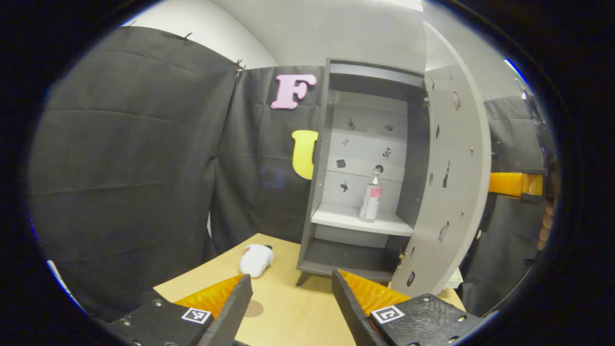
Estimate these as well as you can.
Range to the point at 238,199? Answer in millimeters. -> Looks like 1137 mm.
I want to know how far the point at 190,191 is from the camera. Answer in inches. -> Its depth is about 37.5 in.
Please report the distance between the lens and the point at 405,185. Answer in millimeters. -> Somewhere near 724 mm.
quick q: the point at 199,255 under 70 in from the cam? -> Yep
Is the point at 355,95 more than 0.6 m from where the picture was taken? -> Yep
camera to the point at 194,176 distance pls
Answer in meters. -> Maybe 0.979 m.
